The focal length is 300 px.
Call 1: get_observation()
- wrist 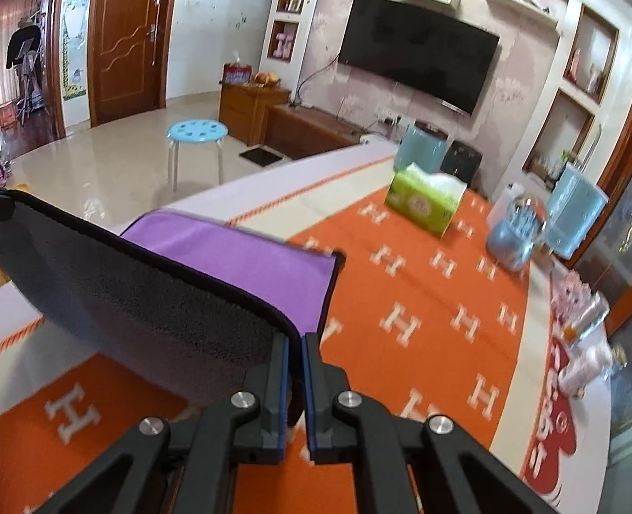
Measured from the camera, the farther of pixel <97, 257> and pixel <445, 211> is pixel <445, 211>.
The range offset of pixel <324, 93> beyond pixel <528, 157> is 793 mm.
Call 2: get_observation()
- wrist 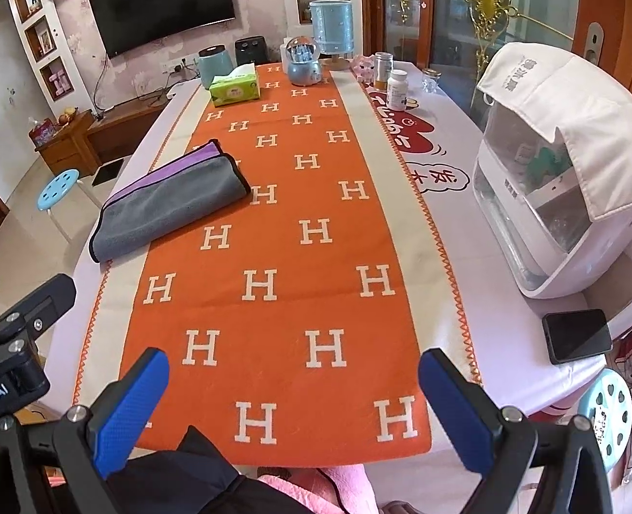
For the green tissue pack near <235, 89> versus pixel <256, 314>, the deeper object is the green tissue pack near <235, 89>.
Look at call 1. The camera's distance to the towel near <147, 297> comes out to 134 mm.
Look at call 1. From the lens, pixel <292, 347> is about 120 mm away.
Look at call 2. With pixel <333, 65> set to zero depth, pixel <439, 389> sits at -771 mm.
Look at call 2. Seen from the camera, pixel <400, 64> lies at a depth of 911 mm.
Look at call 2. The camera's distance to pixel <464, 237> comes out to 415 mm.
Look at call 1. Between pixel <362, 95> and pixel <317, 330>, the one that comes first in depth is pixel <317, 330>.
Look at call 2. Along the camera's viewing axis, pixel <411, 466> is 786 mm out.
